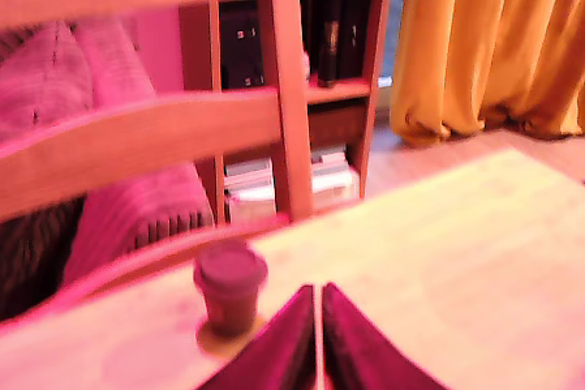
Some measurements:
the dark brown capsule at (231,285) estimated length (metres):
0.046
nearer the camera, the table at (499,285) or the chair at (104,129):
table
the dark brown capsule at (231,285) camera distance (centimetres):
27.6
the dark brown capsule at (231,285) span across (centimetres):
3.1
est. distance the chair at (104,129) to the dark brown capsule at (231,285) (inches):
9.1
